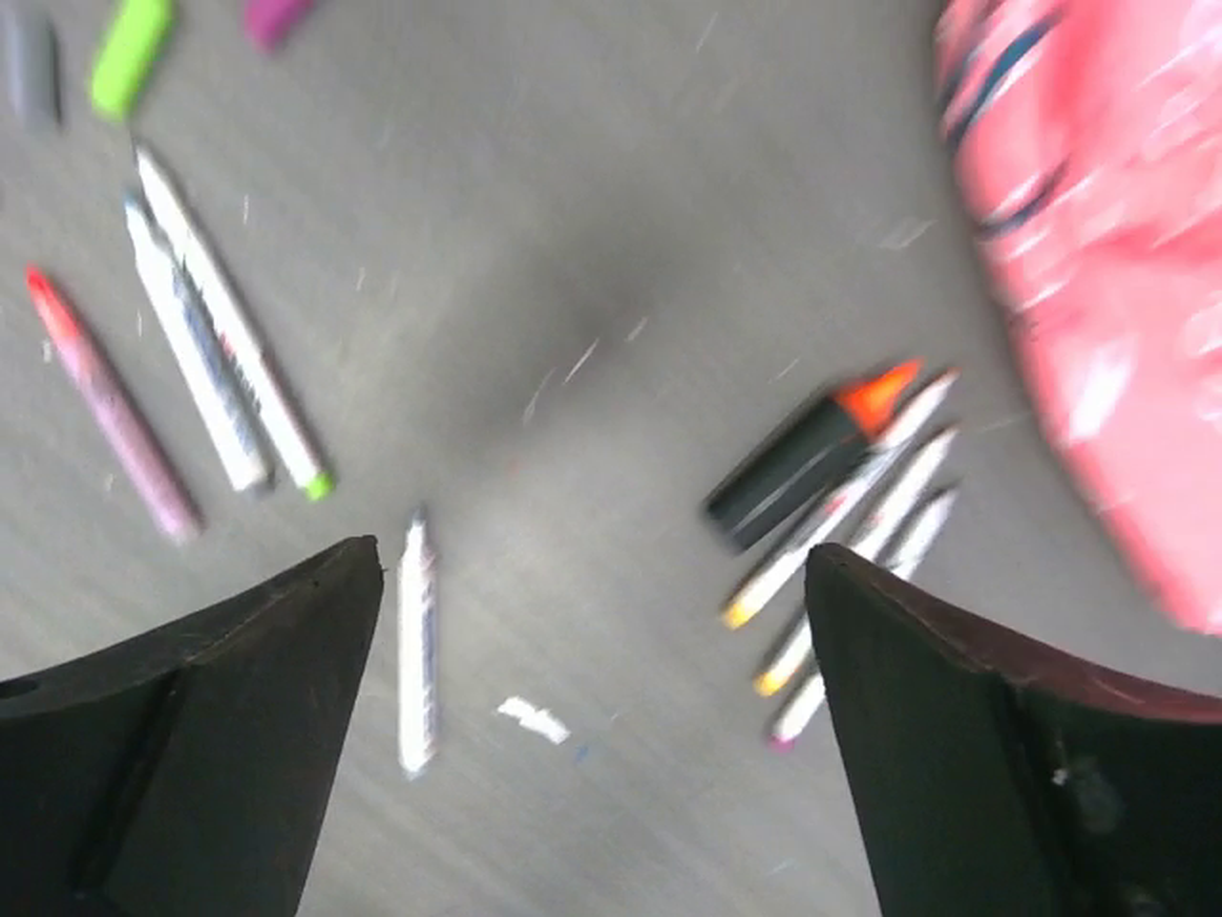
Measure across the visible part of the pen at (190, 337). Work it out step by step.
Real span ≈ 11.1 cm
Endpoints: (129, 194), (257, 491)
Span in pixels = sqrt((257 - 129)^2 + (491 - 194)^2) = 323 px
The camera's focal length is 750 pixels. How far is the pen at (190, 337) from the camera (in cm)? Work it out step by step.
Depth = focal length * real span / span in pixels = 750 * 11.1 / 323 = 25.8 cm
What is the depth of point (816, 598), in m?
0.143
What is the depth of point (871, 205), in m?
0.289
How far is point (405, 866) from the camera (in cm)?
32.3
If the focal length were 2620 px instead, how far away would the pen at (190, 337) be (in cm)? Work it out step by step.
Depth = focal length * real span / span in pixels = 2620 * 11.1 / 323 = 90.0 cm
